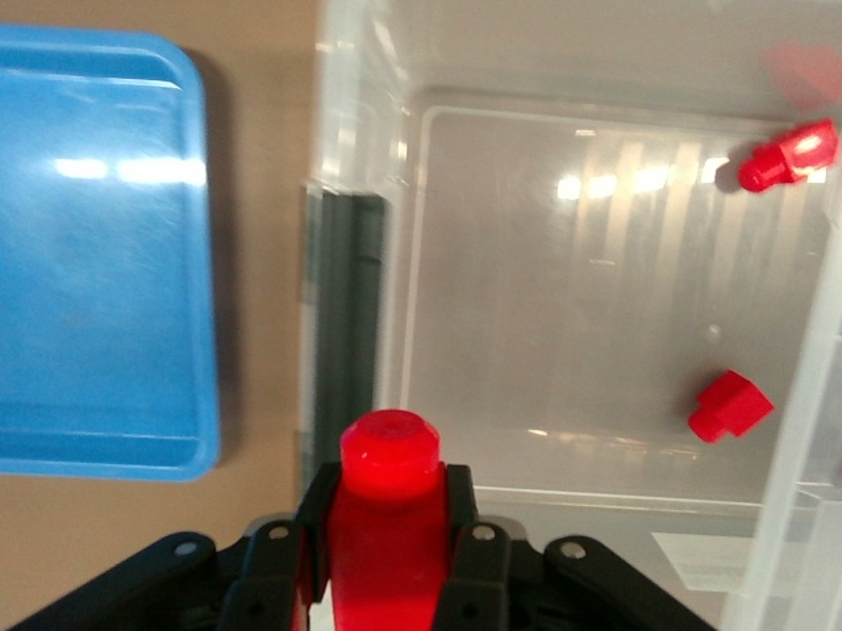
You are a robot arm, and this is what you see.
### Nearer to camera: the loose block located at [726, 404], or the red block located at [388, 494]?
red block

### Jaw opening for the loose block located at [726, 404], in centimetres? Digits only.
5.8

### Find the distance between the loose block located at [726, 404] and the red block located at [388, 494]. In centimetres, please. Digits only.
36.4

